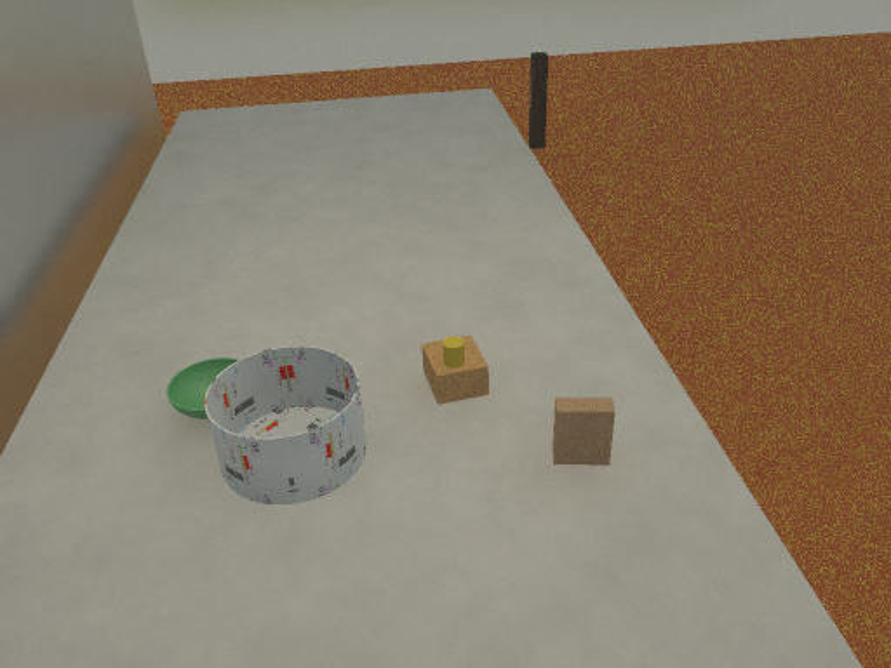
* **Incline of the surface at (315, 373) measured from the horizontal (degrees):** 90 degrees
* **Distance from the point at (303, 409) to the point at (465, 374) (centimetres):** 17.2 centimetres
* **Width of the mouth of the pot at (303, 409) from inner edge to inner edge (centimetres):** 13.6 centimetres
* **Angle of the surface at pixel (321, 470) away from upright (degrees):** 0 degrees
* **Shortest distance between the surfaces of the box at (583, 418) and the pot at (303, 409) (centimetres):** 18.0 centimetres
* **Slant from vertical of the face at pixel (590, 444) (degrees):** 0 degrees
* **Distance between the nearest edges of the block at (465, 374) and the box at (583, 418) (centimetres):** 10.6 centimetres
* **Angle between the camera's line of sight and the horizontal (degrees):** 33 degrees
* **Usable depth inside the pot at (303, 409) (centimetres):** 7.6 centimetres
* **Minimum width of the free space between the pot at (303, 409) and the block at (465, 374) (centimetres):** 8.4 centimetres
